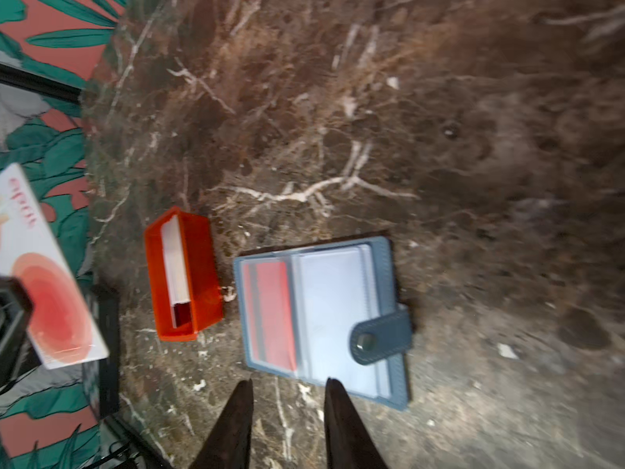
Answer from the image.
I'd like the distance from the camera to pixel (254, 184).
25.3 centimetres
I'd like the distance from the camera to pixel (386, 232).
18.1 centimetres
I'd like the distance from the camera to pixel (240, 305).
26.0 centimetres
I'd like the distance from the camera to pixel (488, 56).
14.9 centimetres
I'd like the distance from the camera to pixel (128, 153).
43.9 centimetres
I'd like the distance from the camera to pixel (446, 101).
16.0 centimetres
